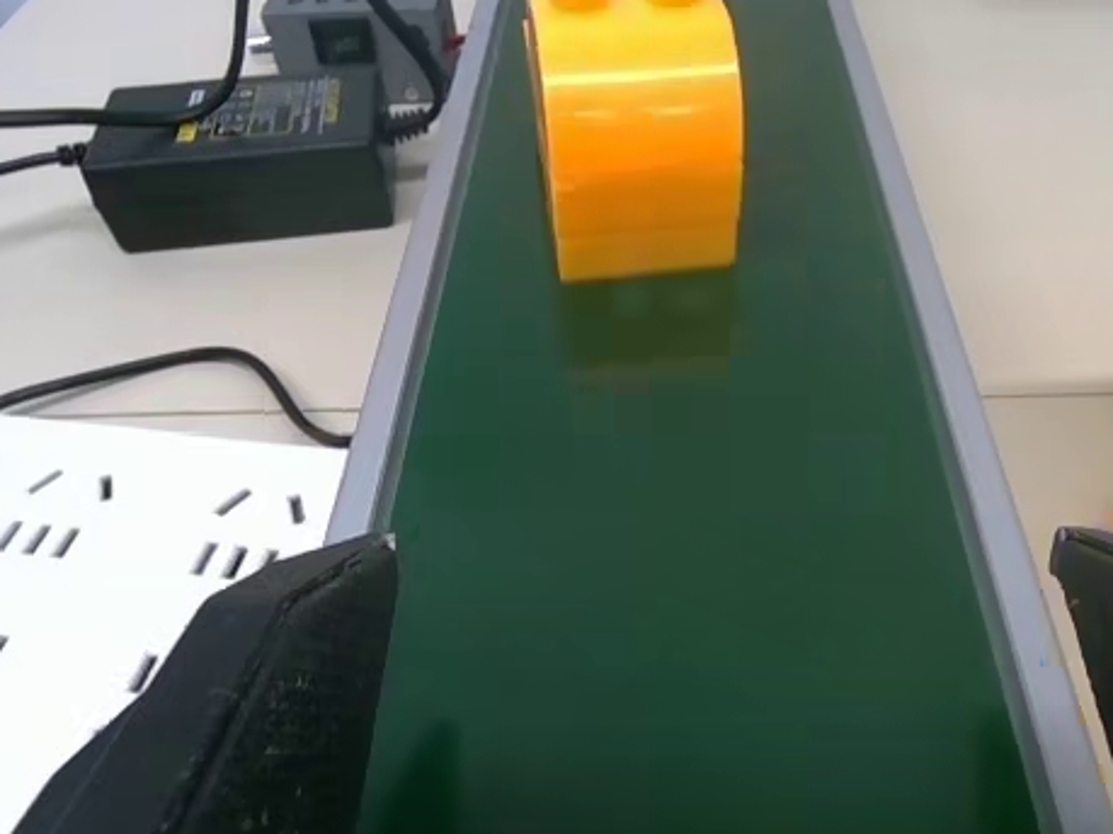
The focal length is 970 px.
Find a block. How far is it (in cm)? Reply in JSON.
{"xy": [631, 105], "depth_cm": 15.8}
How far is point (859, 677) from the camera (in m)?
0.121
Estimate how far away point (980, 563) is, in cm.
13.4
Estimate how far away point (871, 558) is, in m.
0.135
